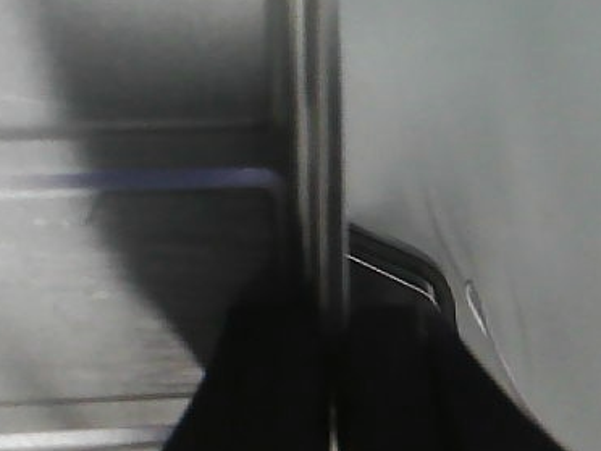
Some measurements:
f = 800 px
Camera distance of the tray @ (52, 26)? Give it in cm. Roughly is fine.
Its depth is about 11 centimeters.
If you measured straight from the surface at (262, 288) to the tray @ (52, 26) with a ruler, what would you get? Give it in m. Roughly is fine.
approx 0.05 meters
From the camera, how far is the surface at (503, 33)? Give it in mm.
That's 908 millimeters.
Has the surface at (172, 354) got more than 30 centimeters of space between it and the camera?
No.
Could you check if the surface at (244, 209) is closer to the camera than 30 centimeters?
Yes.
